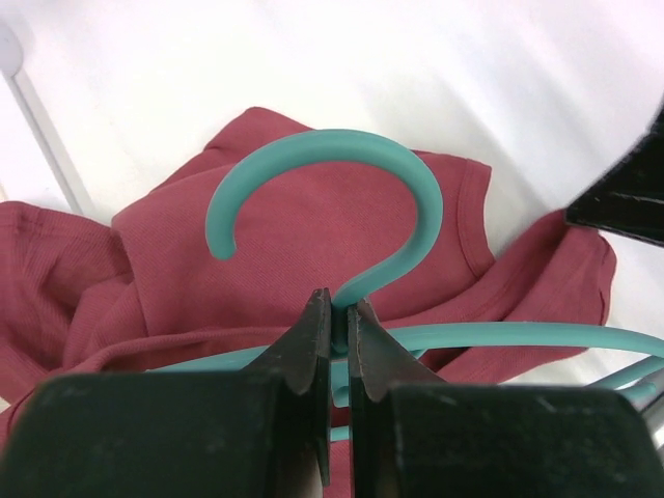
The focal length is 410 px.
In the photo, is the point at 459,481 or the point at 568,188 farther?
the point at 568,188

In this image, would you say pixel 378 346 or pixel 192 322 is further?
pixel 192 322

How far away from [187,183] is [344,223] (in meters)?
0.100

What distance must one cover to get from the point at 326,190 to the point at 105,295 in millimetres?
145

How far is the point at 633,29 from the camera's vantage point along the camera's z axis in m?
0.383

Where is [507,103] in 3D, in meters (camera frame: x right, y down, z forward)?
(0.144, -0.123, 0.339)

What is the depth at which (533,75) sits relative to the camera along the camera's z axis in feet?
1.152

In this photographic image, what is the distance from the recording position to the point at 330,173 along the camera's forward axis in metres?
0.269

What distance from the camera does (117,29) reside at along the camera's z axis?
311 millimetres

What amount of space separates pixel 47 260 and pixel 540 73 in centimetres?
39.8

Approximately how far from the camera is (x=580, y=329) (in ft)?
0.532

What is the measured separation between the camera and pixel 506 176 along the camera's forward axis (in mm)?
318

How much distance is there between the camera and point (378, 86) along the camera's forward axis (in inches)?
12.84

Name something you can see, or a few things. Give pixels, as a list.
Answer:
- hanger (312, 140)

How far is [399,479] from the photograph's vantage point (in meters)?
0.031

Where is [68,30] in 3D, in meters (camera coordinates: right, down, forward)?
(-0.205, -0.167, 0.306)

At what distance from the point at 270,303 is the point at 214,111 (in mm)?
159

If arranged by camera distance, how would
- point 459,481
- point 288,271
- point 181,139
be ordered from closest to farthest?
point 459,481
point 288,271
point 181,139
